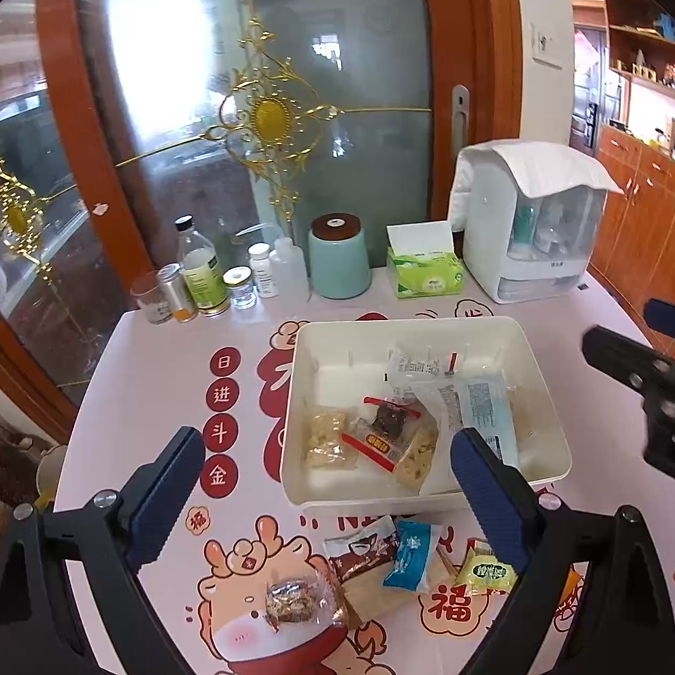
Asked which side of the white appliance @ (532, 236) the green tissue pack @ (425, 265) is on, which answer would be a lie, right or left? right
If something moved straight from the lens to each object at the same pace, which trip, to the blue packet @ (416, 538) or the teal canister @ (336, 236), would be slower? the teal canister
Comparing closeness to the camera, which of these claims is accurate: the blue packet @ (416, 538) is nearer or the green tissue pack @ (425, 265) is nearer? the blue packet is nearer
